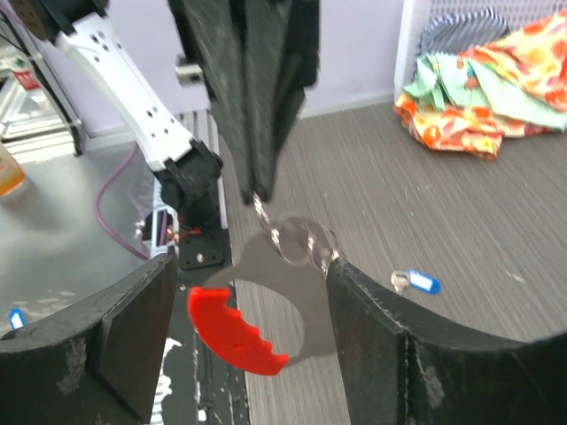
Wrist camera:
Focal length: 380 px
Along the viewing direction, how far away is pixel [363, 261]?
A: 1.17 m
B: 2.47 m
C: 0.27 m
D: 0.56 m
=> D
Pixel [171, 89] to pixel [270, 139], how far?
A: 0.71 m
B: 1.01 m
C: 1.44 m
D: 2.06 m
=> A
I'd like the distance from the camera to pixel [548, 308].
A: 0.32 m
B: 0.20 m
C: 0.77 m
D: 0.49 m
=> D
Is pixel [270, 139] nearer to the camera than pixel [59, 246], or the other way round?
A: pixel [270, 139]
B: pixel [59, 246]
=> A
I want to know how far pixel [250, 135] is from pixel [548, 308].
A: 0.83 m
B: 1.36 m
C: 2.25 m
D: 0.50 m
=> D
